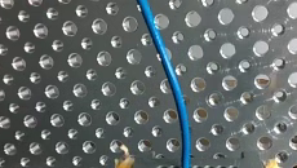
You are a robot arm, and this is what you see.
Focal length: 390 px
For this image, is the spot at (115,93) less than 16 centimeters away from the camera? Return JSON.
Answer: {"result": false}
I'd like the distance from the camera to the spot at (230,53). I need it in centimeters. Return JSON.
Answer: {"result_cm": 23.6}
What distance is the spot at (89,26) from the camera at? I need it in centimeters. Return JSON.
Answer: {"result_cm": 25.7}
